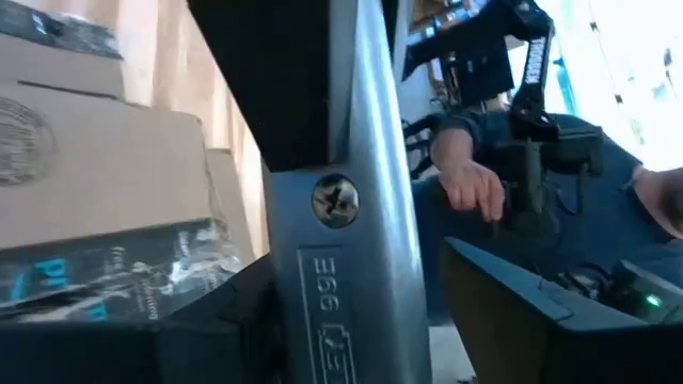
Operator: Is pixel column 637, row 21 less than 200 inches away from where the picture was taken?
Robot: yes
Operator: Which one is deeper in the image, pixel column 608, row 110 or pixel column 146, row 162?
Robot: pixel column 608, row 110
Operator: How much farther from the camera is pixel column 134, row 281 than pixel column 401, row 347?
Robot: About 7.0 inches.
Operator: Pixel column 384, row 36 further away than pixel column 44, row 64?
Robot: no
